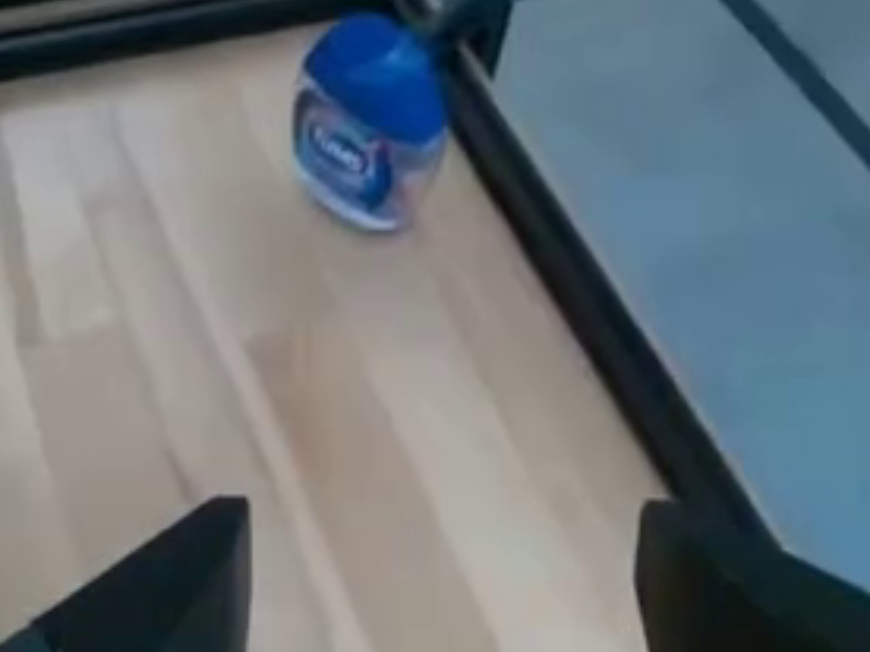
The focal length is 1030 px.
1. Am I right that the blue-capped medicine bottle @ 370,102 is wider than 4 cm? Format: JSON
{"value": true}
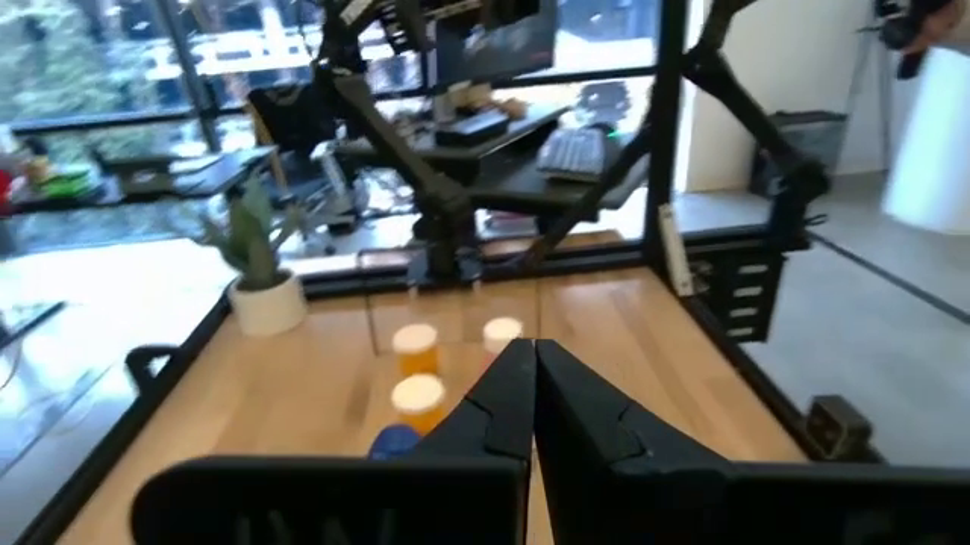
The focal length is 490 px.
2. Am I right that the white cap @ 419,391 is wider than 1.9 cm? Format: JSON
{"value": true}
